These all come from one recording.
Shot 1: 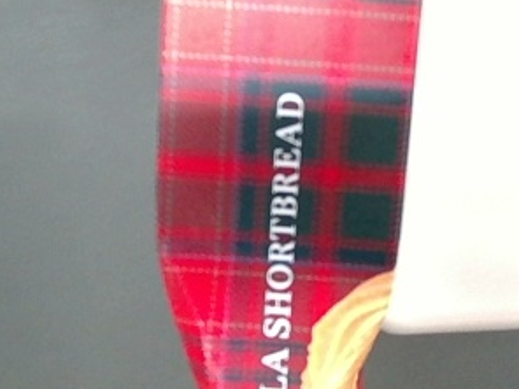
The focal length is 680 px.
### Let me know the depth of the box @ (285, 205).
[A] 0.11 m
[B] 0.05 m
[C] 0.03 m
[A]

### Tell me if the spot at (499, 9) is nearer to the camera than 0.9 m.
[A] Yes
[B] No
[A]

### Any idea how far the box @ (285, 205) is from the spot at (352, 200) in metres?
0.01 m

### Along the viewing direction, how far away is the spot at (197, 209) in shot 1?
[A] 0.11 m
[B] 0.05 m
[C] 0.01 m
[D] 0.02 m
[A]

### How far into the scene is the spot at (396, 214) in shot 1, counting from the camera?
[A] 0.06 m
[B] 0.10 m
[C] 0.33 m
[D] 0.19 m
[B]

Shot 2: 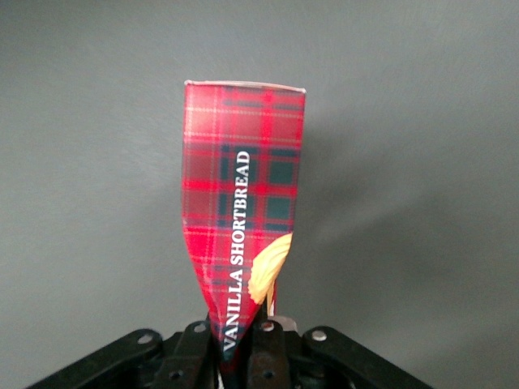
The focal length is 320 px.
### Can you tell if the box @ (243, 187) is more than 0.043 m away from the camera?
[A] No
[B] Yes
[B]

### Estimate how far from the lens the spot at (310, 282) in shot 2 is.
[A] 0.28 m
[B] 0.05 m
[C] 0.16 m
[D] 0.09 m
[A]

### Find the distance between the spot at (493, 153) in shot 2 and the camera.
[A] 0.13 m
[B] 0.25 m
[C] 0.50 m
[B]

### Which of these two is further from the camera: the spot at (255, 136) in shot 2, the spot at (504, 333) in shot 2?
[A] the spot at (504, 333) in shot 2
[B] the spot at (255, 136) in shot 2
[A]

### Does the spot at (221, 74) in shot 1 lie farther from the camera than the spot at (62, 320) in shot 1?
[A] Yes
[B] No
[B]

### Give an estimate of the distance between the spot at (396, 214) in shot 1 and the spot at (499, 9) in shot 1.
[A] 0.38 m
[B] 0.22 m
[A]

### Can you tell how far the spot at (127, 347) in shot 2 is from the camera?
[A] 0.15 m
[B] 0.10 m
[B]

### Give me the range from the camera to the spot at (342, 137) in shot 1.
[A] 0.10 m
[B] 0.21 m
[A]

